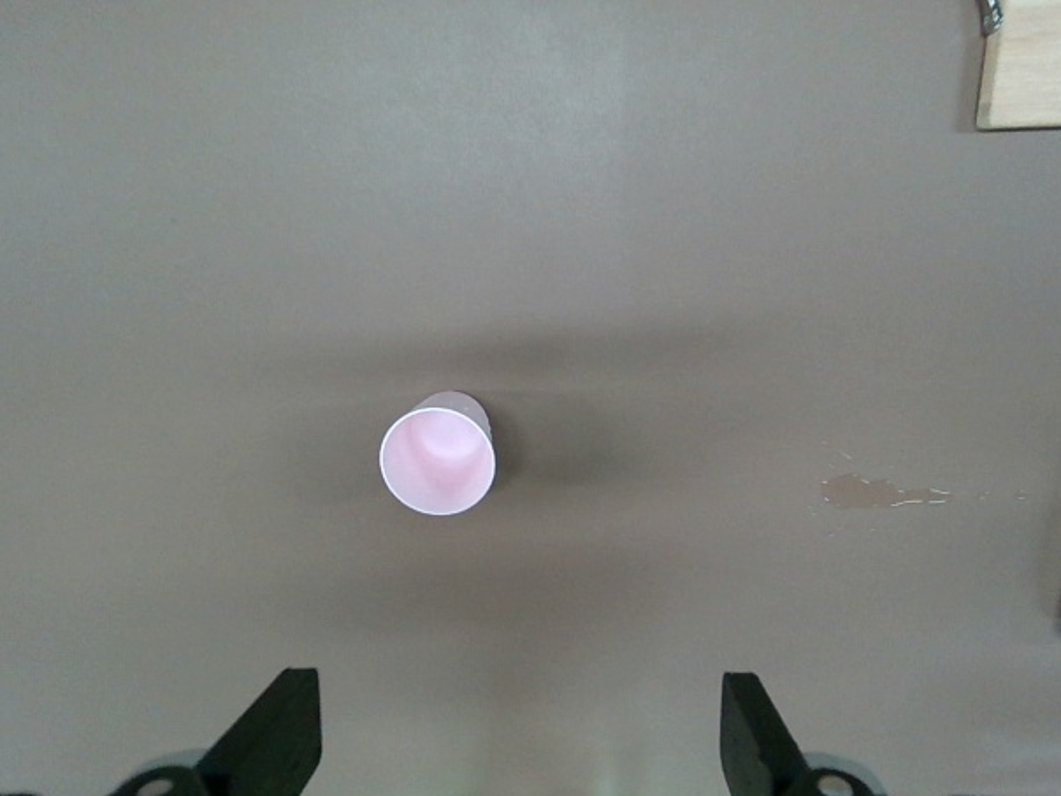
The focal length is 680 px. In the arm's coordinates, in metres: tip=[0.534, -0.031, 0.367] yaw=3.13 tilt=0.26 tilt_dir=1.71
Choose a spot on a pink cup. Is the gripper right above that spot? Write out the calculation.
Pink cup: pixel (434, 455)
Where the gripper would land: (533, 346)
Gap right in the picture ≈ -0.077 m
Gap up in the picture ≈ -0.079 m
Picture right, in the arm's axes = (cos(yaw), sin(yaw)) = (cos(3.13), sin(3.13)) = (-1.000, 0.012)
Picture up, in the arm's axes = (-sin(yaw), cos(yaw)) = (-0.012, -1.000)
Move = gap right * picture right + gap up * picture up = -0.077 * (-1.000, 0.012) + (-0.079) * (-0.012, -1.000) = (0.078, 0.078) m
Goal = tip + move = (0.534, -0.031) + (0.078, 0.078) = (0.612, 0.047) m
Distance to move = sqrt(0.078^2 + 0.078^2) = 0.110 m
Lined up (within 0.02 m)? 0.110 >= 0.02, so no
